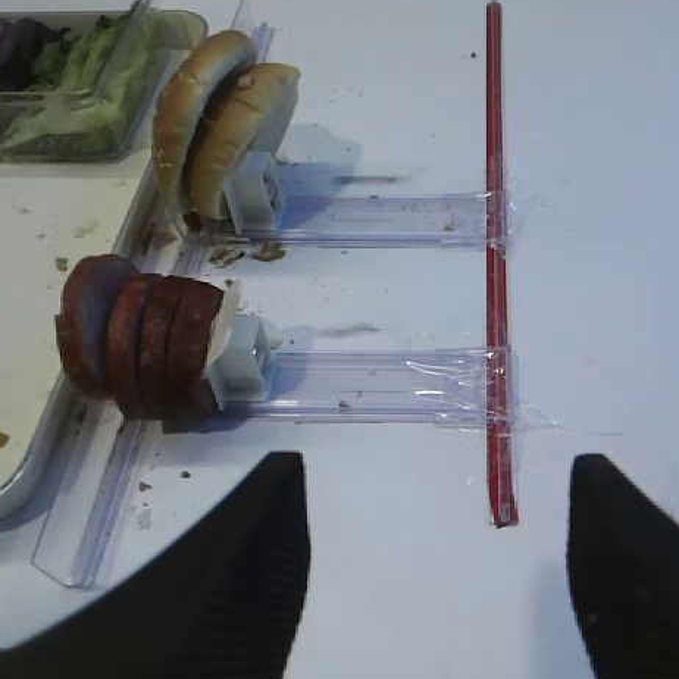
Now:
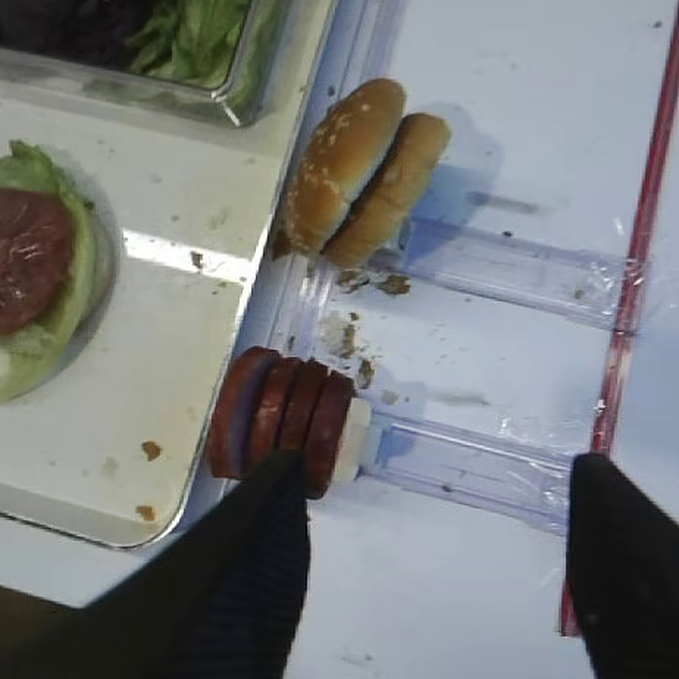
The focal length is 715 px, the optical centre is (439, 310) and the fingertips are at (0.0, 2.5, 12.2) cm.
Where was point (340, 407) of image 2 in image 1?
[210, 298]
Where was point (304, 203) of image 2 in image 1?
[163, 111]
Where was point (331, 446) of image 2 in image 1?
[201, 330]
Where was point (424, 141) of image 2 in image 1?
[275, 68]
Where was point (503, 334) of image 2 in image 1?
[383, 270]
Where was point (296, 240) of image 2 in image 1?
[158, 163]
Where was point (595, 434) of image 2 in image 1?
[490, 333]
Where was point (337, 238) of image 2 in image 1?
[198, 146]
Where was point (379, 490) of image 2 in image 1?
[272, 428]
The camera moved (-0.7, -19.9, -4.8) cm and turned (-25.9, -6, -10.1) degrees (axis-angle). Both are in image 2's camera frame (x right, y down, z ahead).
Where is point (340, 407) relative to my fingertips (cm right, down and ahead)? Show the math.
In image 1: (210, 298)
Lens distortion: small
Without the rotation = (210, 298) rotated by (25.9, 6, 10.1) degrees = (304, -85)
Disparity in y = -85 - 407 = -492 px
Pixels from centre = -85 - 310 = -395 px
Depth = (focal length * move down - pixels from centre * move ahead) / disparity = (715 * (-19.9) - (-395) * (-4.8)) / (-492) = (-14228.5 - 1896) / (-492) = -16124.5 / (-492) = 32.8 cm
Right of the camera = (x - centre x) * depth / focal length = (340 - 439) * 32.8 / 715 = -4.5 cm
Down from the camera = (y - centre y) * depth / focal length = (407 - 310) * 32.8 / 715 = 4.4 cm
Offset = (right, down, depth) - fingertips = (-4.5, 4.4, 32.8) - (0.0, 2.5, 12.2) = (-4.5, 1.9, 20.6) cm
Between the fingers? no
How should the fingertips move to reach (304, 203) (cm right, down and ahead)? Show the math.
In image 1: (163, 111)
Lens distortion: small
Without the rotation = (163, 111) rotated by (25.9, 6, 10.1) degrees = (261, -360)
Disparity in y = -360 - 203 = -563 px
Pixels from centre = -360 - 310 = -670 px
Depth = (focal length * move down - pixels from centre * move ahead) / disparity = (715 * (-19.9) - (-670) * (-4.8)) / (-563) = (-14228.5 - 3216) / (-563) = -17444.5 / (-563) = 31.0 cm
Right of the camera = (x - centre x) * depth / focal length = (304 - 439) * 31.0 / 715 = -5.9 cm
Down from the camera = (y - centre y) * depth / focal length = (203 - 310) * 31.0 / 715 = -4.6 cm
Offset = (right, down, depth) - fingertips = (-5.9, -4.6, 31.0) - (0.0, 2.5, 12.2) = (-5.9, -7.1, 18.8) cm
Between the fingers? no
